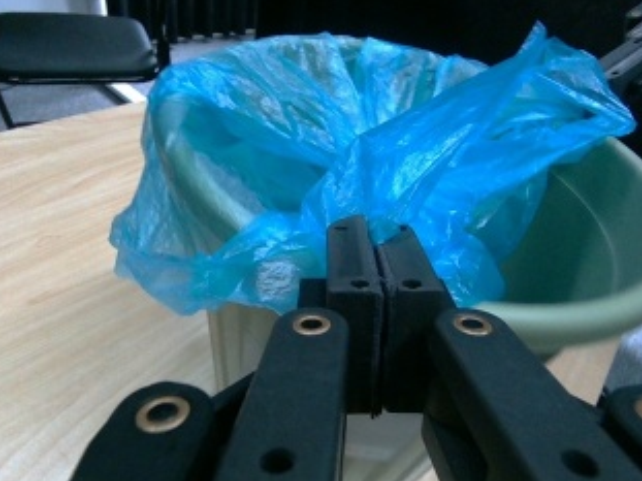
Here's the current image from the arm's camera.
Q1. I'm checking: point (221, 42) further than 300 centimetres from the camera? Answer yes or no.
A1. No

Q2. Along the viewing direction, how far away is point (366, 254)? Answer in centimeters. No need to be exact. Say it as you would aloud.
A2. Nine centimetres

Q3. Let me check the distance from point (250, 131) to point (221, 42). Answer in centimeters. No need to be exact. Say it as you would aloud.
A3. Two hundred seventy centimetres

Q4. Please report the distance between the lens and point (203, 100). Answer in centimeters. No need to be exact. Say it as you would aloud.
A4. Nineteen centimetres

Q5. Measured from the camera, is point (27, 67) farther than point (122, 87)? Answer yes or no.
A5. No

